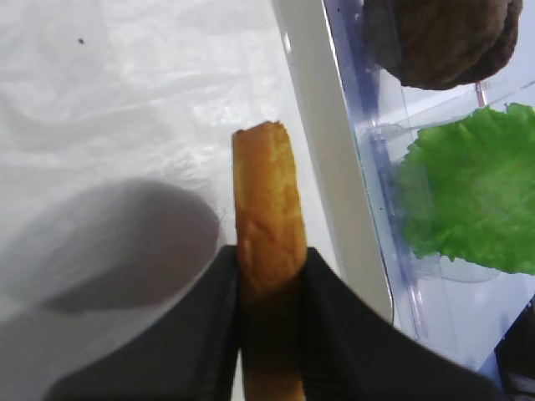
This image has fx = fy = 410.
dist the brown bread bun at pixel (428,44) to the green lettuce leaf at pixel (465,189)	96mm
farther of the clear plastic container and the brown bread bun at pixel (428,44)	The clear plastic container
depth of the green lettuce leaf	269mm
